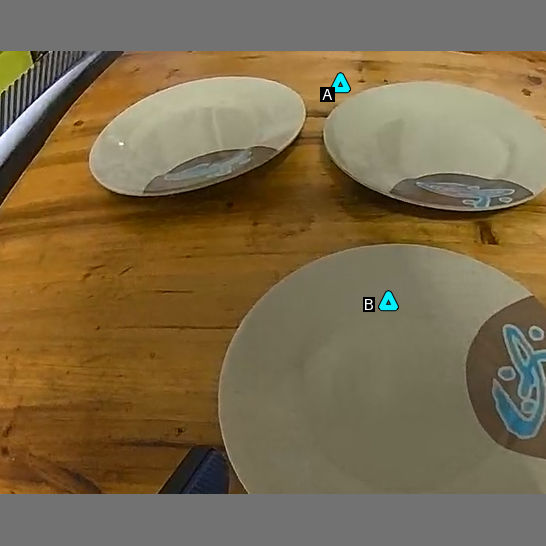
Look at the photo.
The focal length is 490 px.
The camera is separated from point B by 8.4in.
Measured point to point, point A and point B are 9.4in apart.
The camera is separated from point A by 15.0in.
